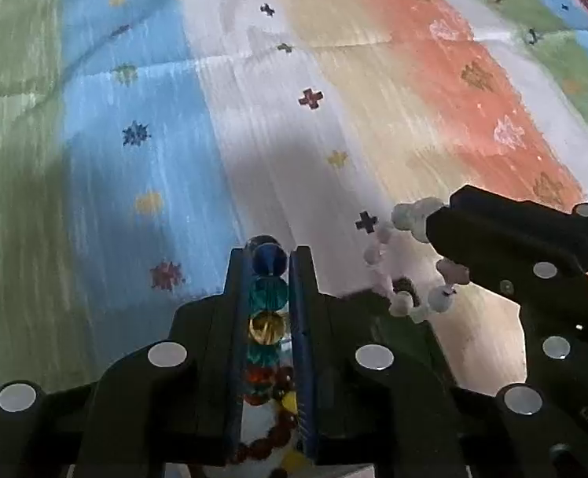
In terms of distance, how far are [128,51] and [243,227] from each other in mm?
190

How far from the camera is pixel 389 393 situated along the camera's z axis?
72 mm

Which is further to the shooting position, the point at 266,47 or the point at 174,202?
the point at 266,47

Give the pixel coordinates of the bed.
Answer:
(339,6)

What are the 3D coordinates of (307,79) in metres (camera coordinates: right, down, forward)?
(0.012, -0.134, 0.393)

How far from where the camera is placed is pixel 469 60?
45.3 centimetres

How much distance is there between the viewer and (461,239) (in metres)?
0.15

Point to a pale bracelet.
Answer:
[406,266]

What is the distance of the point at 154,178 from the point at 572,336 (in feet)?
0.95

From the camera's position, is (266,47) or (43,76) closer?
(43,76)

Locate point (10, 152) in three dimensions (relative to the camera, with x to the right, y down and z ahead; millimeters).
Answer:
(-213, -58, 314)

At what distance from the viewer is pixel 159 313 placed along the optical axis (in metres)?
0.29

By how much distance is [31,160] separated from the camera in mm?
315

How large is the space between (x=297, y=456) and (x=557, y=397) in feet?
0.66

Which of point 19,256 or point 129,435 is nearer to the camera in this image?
point 129,435

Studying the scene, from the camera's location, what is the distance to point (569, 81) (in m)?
0.48

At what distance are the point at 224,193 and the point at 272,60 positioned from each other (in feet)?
0.46

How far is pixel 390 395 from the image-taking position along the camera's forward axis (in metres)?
0.07

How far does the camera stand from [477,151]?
40.1cm
